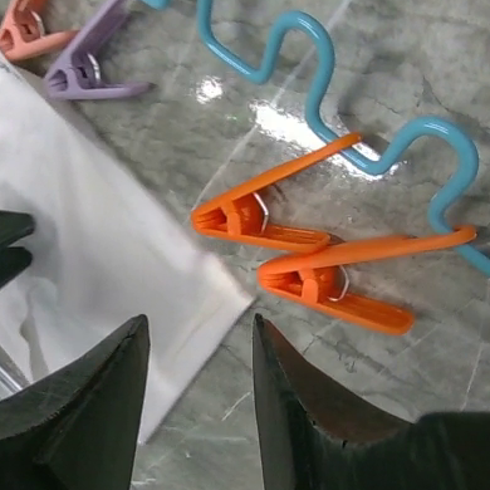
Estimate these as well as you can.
To push the orange clip at (235,216) away from the purple clip at (73,78), should I put my hand on the left or right side of the orange clip at (235,216), as seen from the camera?
Options: right | left
left
Which way, left or right, should the view swing so the shot moves off the purple clip at (73,78) and onto the orange clip at (235,216)?
Options: left | right
right
With col = 1 - int(2 * x / width), which index would the thin orange-red clip at (23,40) get, column 1 or column 0?
Options: column 1 | column 0
column 1
Which side of the image, right or left, is farther from the thin orange-red clip at (23,40)?
Options: right | left
right
